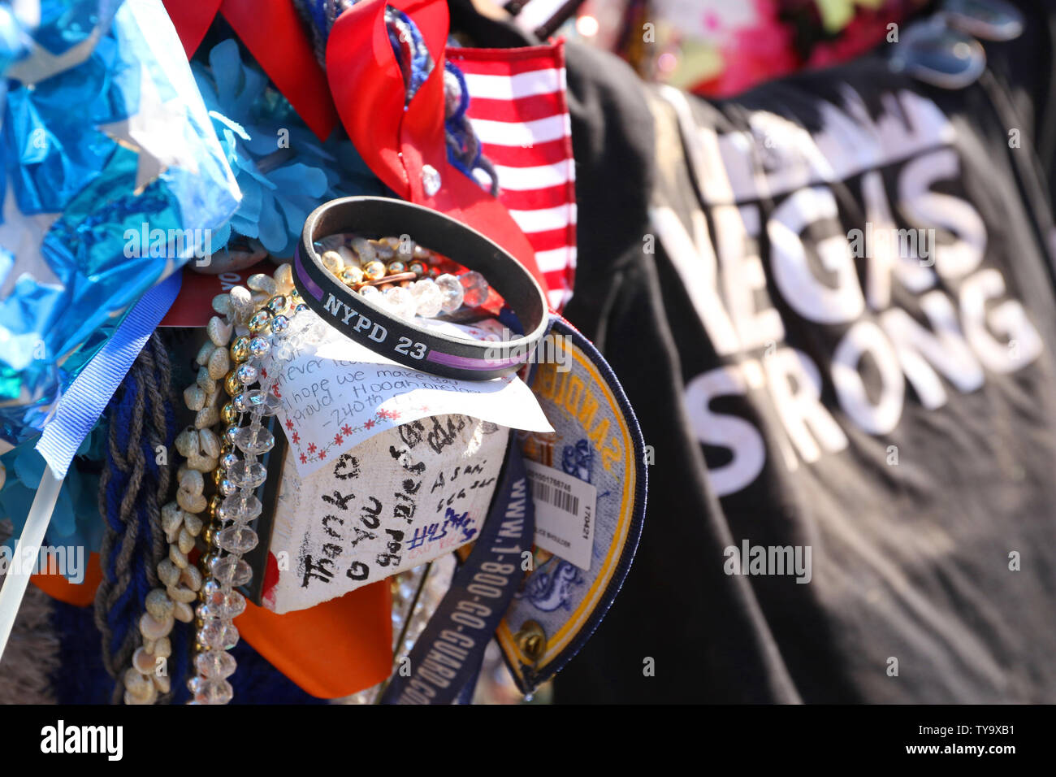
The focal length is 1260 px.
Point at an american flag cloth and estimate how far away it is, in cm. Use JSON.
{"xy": [529, 148], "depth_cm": 40.7}
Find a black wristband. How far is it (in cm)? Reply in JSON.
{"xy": [404, 330], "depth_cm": 31.7}
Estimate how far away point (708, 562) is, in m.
0.46
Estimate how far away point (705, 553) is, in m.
0.46
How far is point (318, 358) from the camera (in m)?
0.33
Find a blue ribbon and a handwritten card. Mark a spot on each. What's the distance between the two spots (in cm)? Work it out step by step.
Blue ribbon: pixel (472, 598), depth ≈ 39.1 cm
Handwritten card: pixel (380, 399), depth ≈ 31.9 cm
Gap across the image ≈ 6.6 cm
Depth gap = 39.1 − 31.9 = 7.2 cm
Total distance = √(gap across the image² + depth gap²) = √(6.6² + 7.2²) = 9.8 cm
